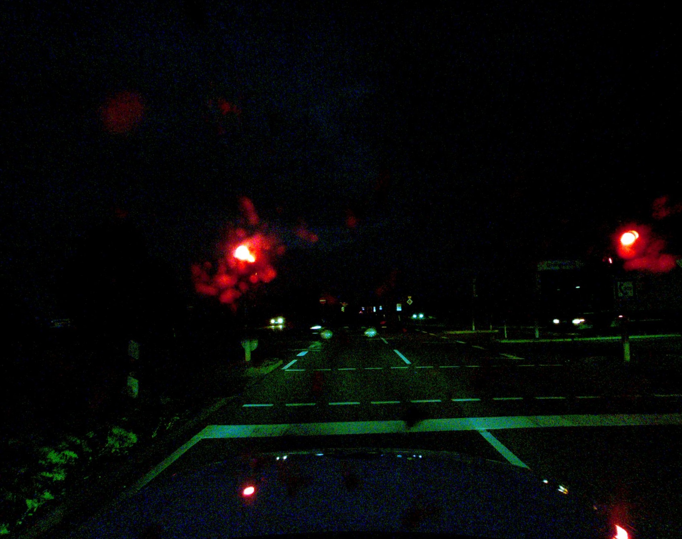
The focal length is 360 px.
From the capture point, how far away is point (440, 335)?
72.6 feet

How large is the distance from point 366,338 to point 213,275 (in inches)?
816

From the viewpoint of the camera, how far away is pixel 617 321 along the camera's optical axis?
2161 centimetres

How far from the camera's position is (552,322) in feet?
98.1

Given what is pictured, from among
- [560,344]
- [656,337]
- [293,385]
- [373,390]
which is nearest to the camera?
[373,390]

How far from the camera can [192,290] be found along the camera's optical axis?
116 ft

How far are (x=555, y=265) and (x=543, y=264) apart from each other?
61 cm

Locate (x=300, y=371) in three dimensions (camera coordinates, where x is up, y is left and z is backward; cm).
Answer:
(-263, 106, -930)

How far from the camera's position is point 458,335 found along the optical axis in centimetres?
2193

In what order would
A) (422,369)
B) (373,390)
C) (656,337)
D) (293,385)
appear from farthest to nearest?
(656,337) > (422,369) > (293,385) > (373,390)

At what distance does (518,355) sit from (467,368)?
12.7 feet

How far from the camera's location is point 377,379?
7958mm

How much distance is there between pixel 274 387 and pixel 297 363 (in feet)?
12.0

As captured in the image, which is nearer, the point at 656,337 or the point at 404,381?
the point at 404,381

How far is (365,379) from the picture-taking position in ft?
26.5

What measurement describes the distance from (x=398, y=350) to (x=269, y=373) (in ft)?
20.5

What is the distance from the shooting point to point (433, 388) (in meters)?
6.85

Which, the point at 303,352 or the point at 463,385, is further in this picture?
the point at 303,352

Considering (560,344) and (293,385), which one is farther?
(560,344)

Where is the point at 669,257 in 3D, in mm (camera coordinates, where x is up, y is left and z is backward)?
(325, -9168, -10119)

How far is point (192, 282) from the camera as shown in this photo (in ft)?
117

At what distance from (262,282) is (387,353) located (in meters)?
5.10

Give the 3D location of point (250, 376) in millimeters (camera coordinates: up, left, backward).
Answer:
(-2554, 2195, -8627)
